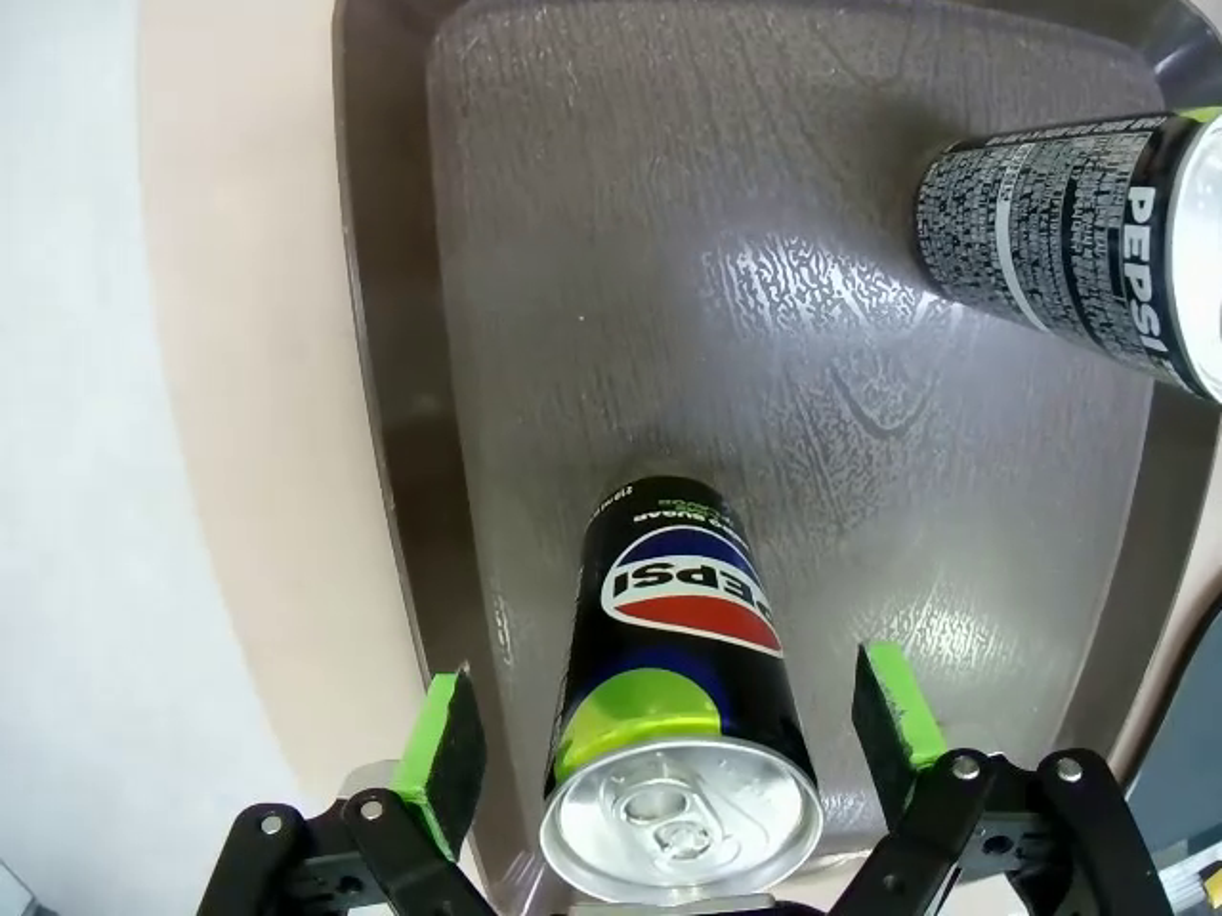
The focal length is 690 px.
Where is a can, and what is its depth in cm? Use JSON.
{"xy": [680, 792], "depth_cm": 11.0}
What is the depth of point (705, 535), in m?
0.174
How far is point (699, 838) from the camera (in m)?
0.114
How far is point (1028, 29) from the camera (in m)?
0.157
